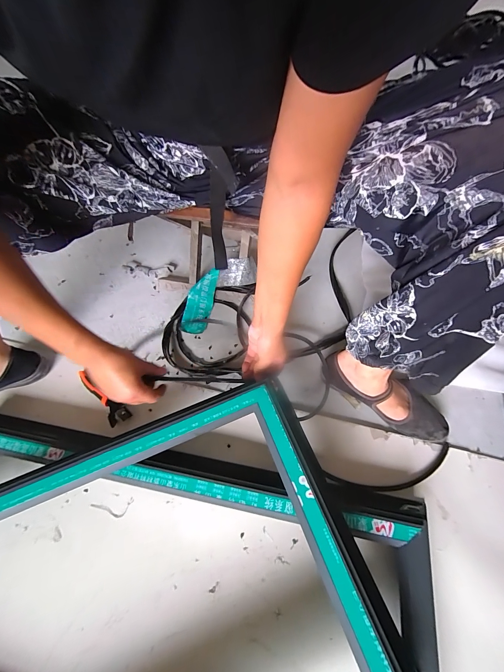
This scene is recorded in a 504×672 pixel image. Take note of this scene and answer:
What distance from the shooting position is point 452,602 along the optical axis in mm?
435

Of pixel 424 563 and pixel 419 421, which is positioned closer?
pixel 424 563

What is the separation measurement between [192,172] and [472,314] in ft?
1.349

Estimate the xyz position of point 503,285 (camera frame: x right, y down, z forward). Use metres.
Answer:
(0.278, -0.056, 0.308)

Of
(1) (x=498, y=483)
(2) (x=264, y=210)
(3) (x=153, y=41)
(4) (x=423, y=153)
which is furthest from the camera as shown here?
(1) (x=498, y=483)

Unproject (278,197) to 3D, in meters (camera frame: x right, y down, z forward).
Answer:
(0.031, -0.162, 0.326)

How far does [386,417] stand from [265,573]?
338 millimetres

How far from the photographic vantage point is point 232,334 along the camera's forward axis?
673 millimetres

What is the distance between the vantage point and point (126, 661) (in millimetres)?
423

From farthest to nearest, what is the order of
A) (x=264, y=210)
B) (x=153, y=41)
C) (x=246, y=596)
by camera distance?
(x=246, y=596)
(x=264, y=210)
(x=153, y=41)

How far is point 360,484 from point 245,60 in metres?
0.586

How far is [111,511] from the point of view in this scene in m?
0.516

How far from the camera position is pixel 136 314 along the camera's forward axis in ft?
2.376

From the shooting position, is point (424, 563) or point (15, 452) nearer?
point (424, 563)

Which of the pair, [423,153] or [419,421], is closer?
[423,153]

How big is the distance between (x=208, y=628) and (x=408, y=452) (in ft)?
1.448

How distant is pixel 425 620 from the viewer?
372 mm

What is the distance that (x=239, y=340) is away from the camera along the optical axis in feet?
2.178

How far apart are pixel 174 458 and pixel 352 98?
0.573m

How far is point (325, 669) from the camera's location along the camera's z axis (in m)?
0.403

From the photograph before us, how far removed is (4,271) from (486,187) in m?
0.505

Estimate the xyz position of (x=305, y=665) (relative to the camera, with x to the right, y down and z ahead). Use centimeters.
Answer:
(7.8, 48.2, 40.8)

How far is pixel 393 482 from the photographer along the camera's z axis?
50.2 cm
